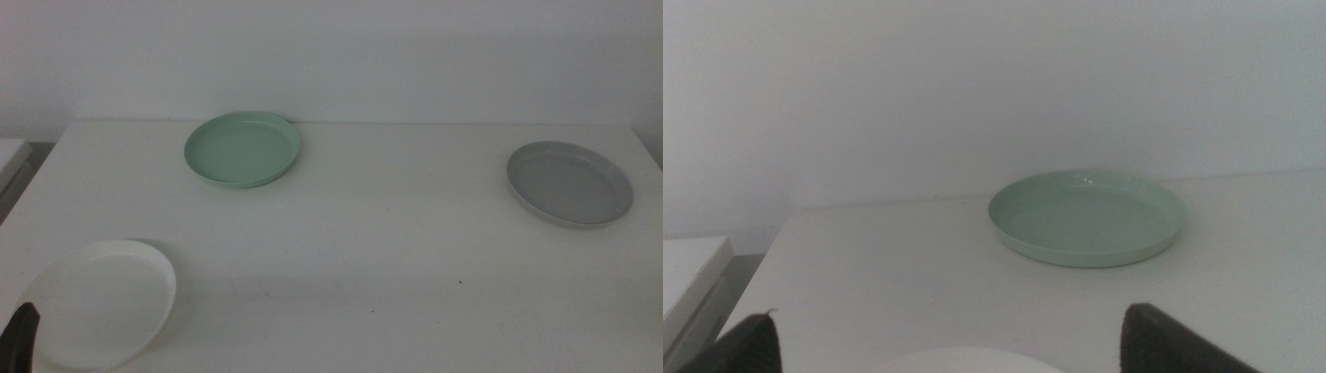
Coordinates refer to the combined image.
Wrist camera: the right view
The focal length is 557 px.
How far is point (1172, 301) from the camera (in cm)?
43.1
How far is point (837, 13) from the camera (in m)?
0.56
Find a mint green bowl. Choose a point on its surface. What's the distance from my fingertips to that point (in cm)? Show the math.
Where the fingertips would meet: at (957, 343), depth ≈ 11.9 cm
Mint green bowl: at (1088, 216), depth ≈ 57.2 cm
Forward = object depth − fingertip depth = 57.2 − 11.9 = 45.3 cm
Right of the fingertips ≈ 14.8 cm
Down from the fingertips ≈ -2.2 cm
Total distance = √(forward² + right² + down²) = √(45.3² + 14.8² + (-2.2)²) = 47.7 cm
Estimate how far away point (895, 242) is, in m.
0.56
